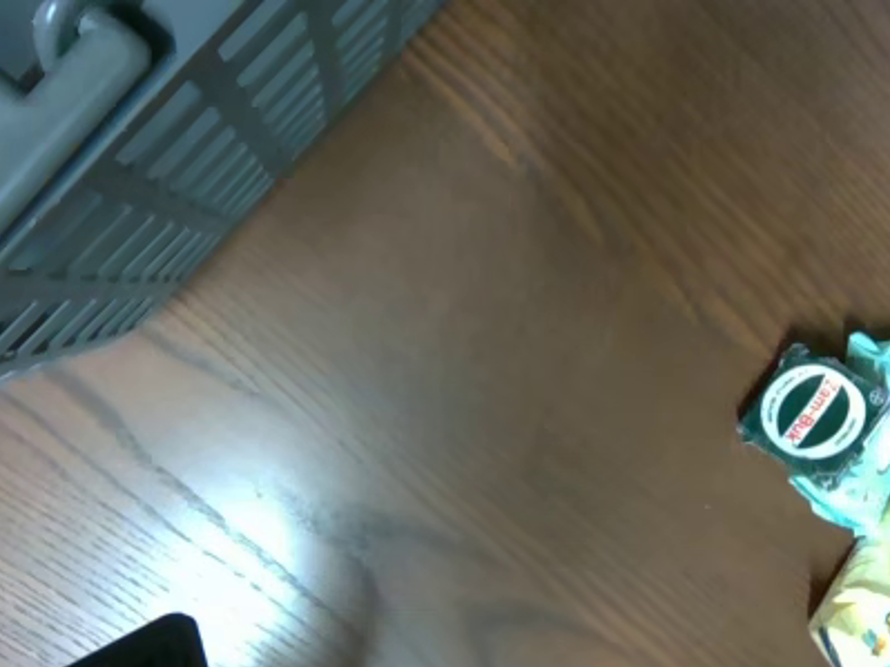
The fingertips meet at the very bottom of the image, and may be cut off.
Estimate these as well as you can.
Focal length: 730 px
Query: In gripper-forward terms, how far away is the grey basket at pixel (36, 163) from the tips? Measure in centimeters. Digits only.
Result: 5.4
Query: How much do I need to move up or down, in my own frame, to center the gripper on the grey basket? Measure in centimeters.
Result: 5.5 up
Query: what's the side-to-side gap from the fingers to the grey basket
Measure in centimeters.
Result: 8.5 to the left
